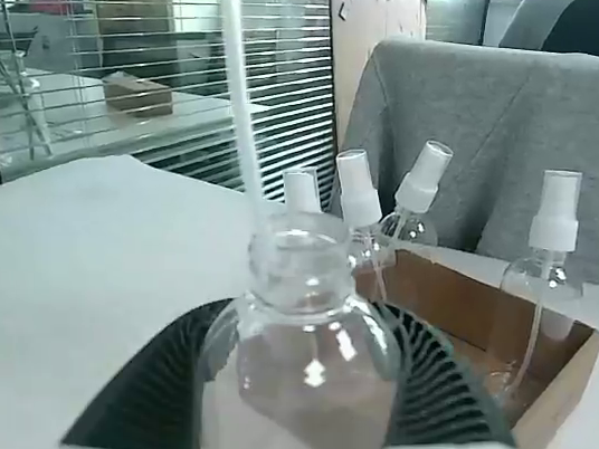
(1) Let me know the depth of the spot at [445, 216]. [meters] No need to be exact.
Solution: Roughly 0.58 meters from the viewpoint.
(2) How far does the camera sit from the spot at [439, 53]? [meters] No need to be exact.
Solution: Close to 0.52 meters.
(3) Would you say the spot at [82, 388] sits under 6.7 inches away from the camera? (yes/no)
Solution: No
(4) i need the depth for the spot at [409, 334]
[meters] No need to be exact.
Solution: The depth is 0.11 meters.
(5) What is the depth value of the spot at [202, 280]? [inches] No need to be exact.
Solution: Maybe 19 inches.
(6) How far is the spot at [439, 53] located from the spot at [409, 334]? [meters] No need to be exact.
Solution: roughly 0.47 meters
